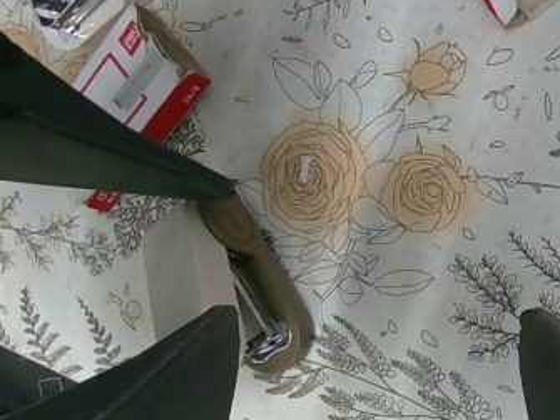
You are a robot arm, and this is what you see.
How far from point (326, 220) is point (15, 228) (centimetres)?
Just about 14.3 cm.
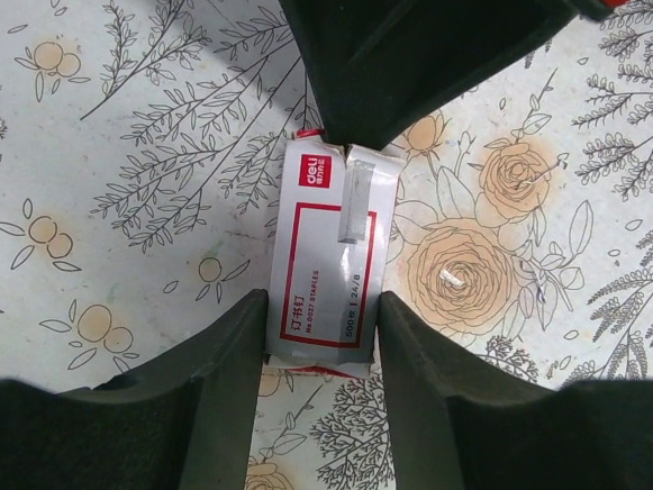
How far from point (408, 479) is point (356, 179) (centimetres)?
Just about 8.4 cm.
